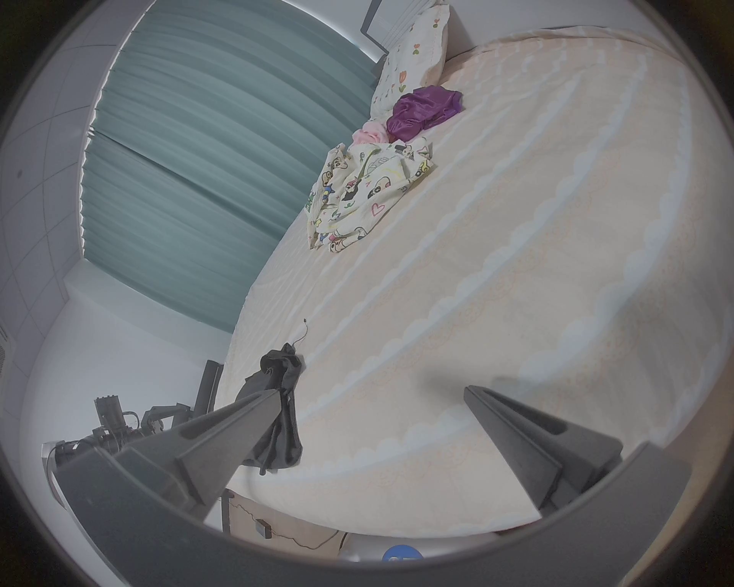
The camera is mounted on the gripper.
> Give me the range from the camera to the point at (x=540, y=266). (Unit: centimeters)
10.2 cm or so.
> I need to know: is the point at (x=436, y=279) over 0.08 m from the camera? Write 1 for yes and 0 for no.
1
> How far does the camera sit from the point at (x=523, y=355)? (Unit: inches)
Around 3.7 in.
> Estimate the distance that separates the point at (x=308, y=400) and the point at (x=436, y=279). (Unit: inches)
They're about 8.6 in apart.
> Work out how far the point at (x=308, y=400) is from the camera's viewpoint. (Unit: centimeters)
I'd estimate 23.9 cm.
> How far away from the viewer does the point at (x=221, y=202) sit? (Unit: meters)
The point at (x=221, y=202) sits about 1.365 m away.
